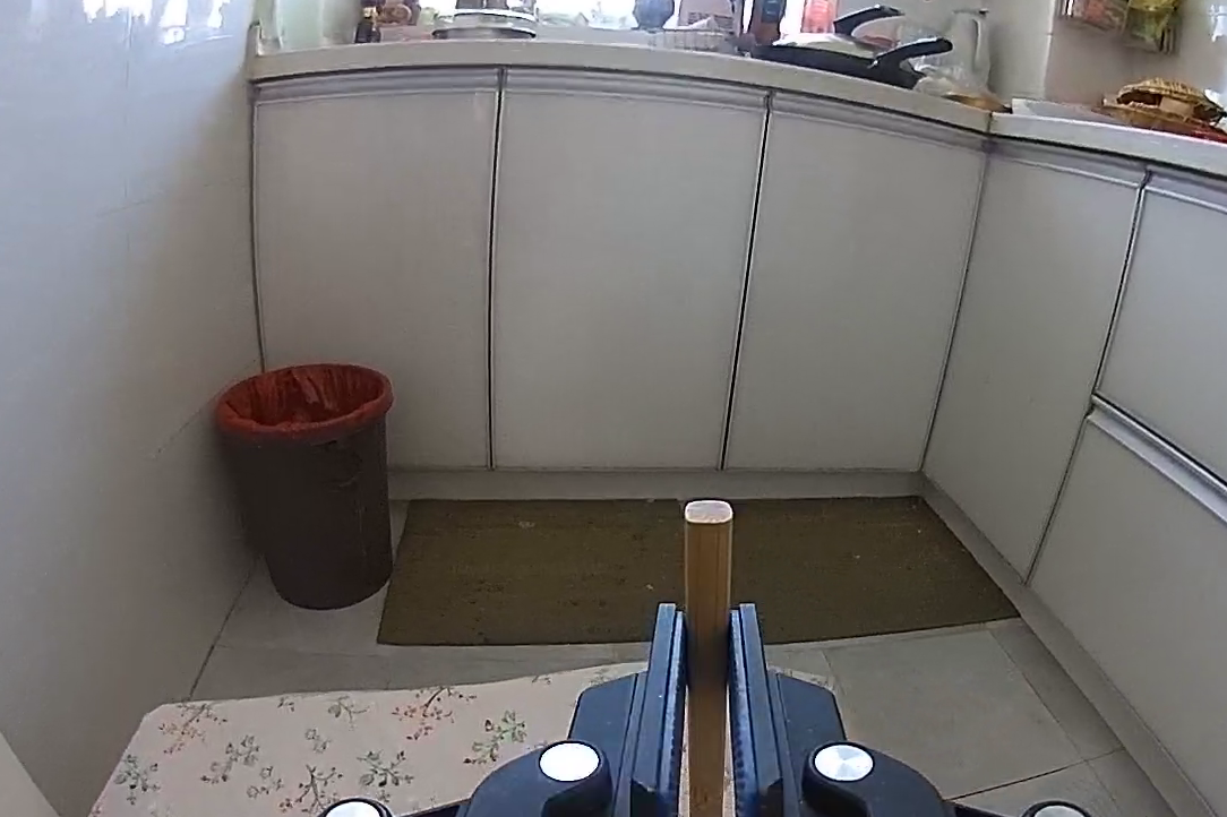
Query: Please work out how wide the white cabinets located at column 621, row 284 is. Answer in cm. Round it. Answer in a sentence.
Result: The breadth of the white cabinets located at column 621, row 284 is about 39 centimeters.
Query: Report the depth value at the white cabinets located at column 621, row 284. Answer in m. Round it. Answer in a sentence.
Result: Looking through the camera, the white cabinets located at column 621, row 284 is about 1.03 meters away.
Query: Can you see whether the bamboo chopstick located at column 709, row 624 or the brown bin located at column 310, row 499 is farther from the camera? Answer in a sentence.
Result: Looking at the bamboo chopstick located at column 709, row 624 and the brown bin located at column 310, row 499, the one further back is the brown bin.
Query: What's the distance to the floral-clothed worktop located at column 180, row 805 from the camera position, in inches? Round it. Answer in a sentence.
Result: In camera coordinates, the floral-clothed worktop located at column 180, row 805 has a depth of 13 inches.
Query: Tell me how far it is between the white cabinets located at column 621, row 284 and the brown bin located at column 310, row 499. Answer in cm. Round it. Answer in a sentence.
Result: The distance from the white cabinets located at column 621, row 284 to the brown bin located at column 310, row 499 is 55 centimeters.
